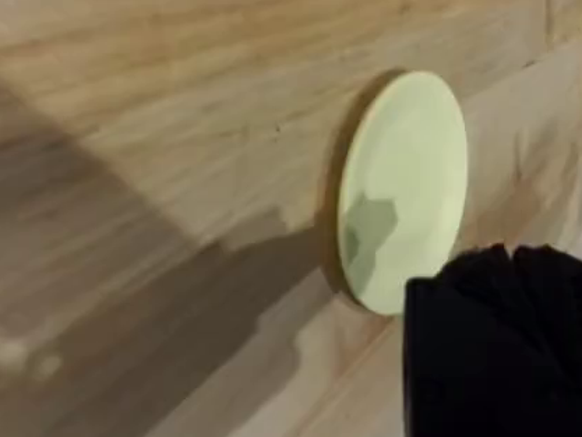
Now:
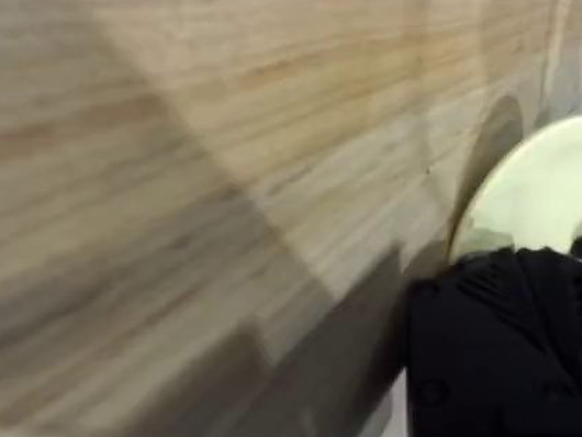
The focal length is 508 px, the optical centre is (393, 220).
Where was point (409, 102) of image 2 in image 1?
[229, 66]
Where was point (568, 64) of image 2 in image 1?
[506, 18]
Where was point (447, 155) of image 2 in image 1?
[307, 113]
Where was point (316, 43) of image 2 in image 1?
[75, 23]
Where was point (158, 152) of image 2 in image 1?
out of view
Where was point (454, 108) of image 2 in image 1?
[305, 69]
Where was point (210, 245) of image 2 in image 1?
out of view
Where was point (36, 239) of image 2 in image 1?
out of view
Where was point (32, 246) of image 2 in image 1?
out of view
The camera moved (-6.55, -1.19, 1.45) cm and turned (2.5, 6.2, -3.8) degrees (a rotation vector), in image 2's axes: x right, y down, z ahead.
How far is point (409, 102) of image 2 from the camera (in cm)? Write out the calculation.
In image 1: (229, 66)
Lens distortion: small
Without the rotation = (229, 66) rotated by (-2.5, -6.2, 3.8) degrees = (179, 72)
Disparity in x = 179 - 409 = -230 px
Pixels from centre = 179 - 393 = -214 px
Depth = (focal length × move right - pixels from centre × move ahead) / disparity = (508 × (-6.55) - (-214) × 1.45) / (-230) = (-3327.4 - (-310.3)) / (-230) = -3017.1 / (-230) = 13.1 cm
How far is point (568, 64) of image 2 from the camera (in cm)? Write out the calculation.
In image 1: (506, 18)
Lens distortion: small
Without the rotation = (506, 18) rotated by (-2.5, -6.2, 3.8) degrees = (460, 53)
Disparity in x = 460 - 568 = -108 px
Pixels from centre = 460 - 393 = 67 px
Depth = (focal length × move right - pixels from centre × move ahead) / disparity = (508 × (-6.55) - 67 × 1.45) / (-108) = (-3327.4 - 97.15) / (-108) = -3424.55 / (-108) = 31.7 cm
